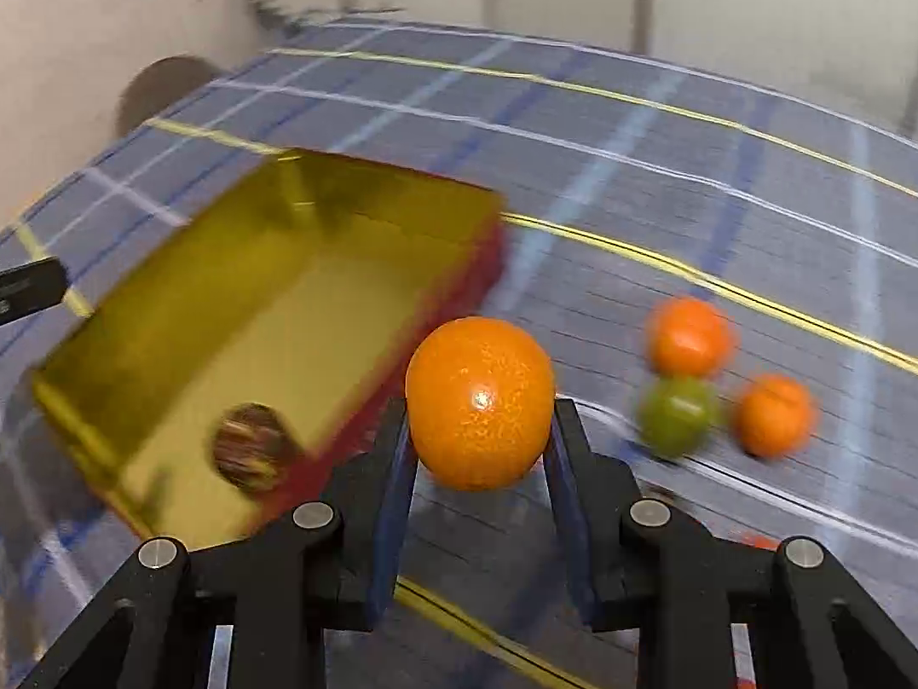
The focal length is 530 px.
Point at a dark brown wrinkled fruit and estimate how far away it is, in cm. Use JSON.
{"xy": [252, 442], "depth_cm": 20.4}
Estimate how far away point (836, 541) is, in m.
0.166
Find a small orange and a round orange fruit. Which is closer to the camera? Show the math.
Small orange: at (480, 380), depth ≈ 10.2 cm
Round orange fruit: at (773, 423), depth ≈ 18.8 cm
Depths: 10.2 < 18.8
Closer to the camera: small orange
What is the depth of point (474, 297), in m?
0.260
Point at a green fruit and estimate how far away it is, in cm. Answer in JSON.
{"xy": [678, 408], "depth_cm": 19.1}
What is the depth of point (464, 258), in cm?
23.9
